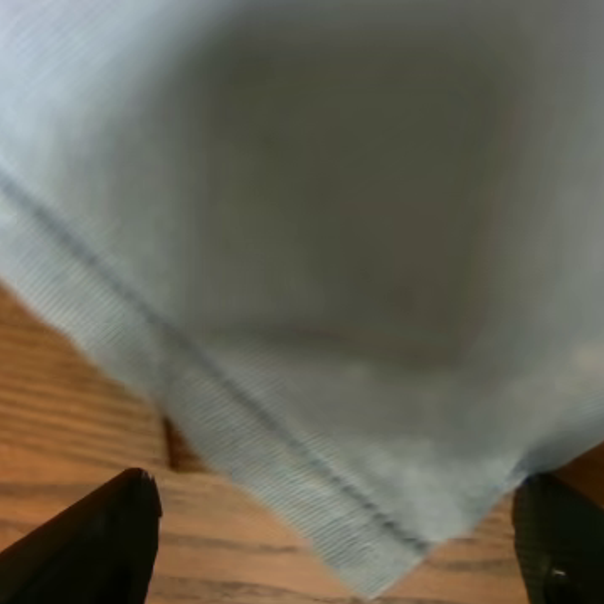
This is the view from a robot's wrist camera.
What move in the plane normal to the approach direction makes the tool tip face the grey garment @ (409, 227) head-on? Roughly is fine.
1 cm to the right; 5 cm up
